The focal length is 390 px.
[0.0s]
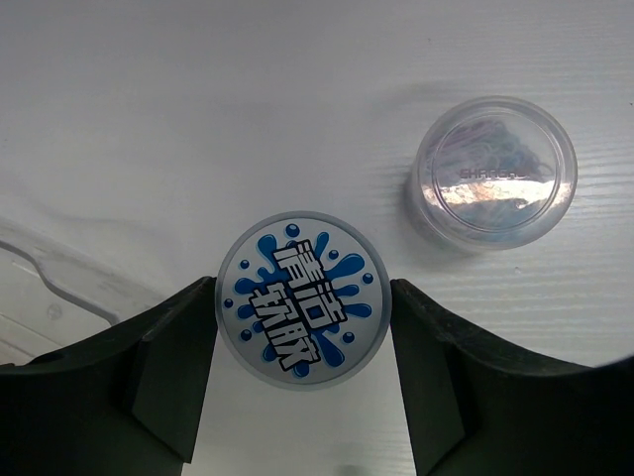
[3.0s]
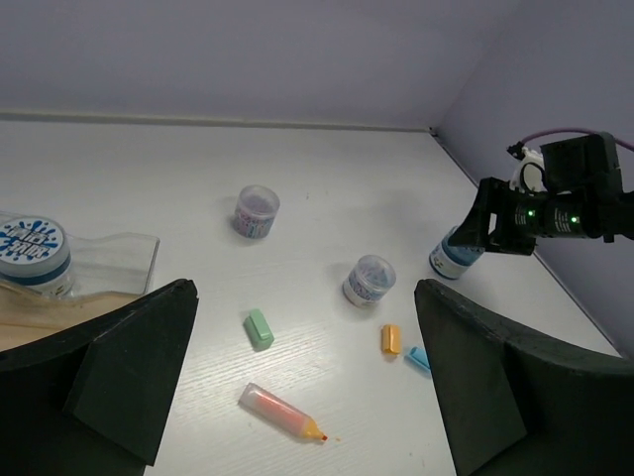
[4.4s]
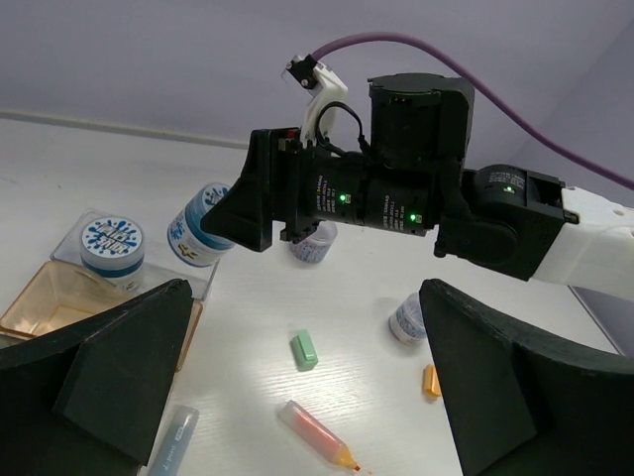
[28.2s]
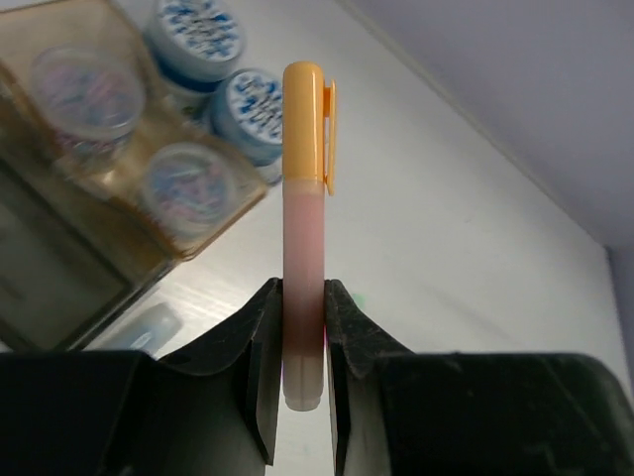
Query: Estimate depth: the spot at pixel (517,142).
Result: 67.5 cm
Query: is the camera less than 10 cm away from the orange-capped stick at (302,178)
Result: no
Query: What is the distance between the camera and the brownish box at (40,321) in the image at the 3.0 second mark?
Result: 36.9 cm
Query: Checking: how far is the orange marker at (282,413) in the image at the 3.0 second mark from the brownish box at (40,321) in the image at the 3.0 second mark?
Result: 25.6 cm
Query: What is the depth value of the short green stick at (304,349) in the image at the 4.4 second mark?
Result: 46.7 cm
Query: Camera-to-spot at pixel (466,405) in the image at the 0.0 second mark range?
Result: 7.1 cm
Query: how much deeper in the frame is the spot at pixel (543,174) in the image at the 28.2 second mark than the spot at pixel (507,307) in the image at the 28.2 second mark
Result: 21.5 cm
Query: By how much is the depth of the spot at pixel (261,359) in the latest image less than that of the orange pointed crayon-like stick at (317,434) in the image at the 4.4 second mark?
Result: 33.9 cm
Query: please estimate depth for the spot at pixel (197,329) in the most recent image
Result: 26.8 cm
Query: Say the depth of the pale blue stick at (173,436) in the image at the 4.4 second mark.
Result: 37.2 cm
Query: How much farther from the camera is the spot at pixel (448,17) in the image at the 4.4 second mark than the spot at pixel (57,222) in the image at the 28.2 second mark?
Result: 43.4 cm
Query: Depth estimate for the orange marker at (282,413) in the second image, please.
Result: 41.0 cm
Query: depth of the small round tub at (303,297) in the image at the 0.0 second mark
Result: 13.4 cm
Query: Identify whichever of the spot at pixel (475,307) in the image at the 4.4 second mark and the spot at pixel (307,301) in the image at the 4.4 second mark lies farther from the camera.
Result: the spot at pixel (307,301) in the image at the 4.4 second mark
